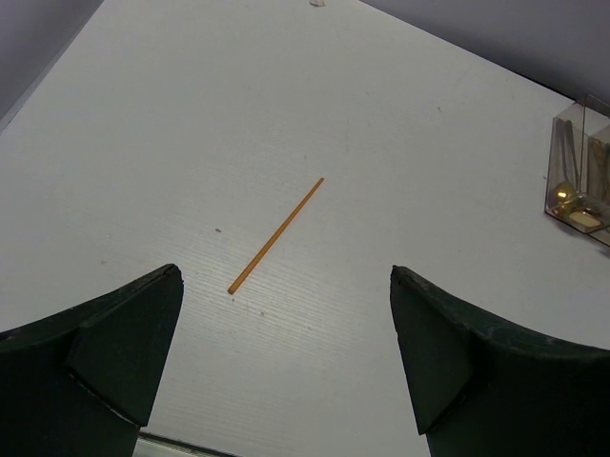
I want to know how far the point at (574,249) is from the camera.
About 21.7 inches.
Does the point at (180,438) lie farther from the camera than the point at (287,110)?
Nope.
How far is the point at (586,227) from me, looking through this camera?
About 22.2 inches.
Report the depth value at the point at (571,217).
About 22.1 inches.
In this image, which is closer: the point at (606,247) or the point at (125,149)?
The point at (125,149).
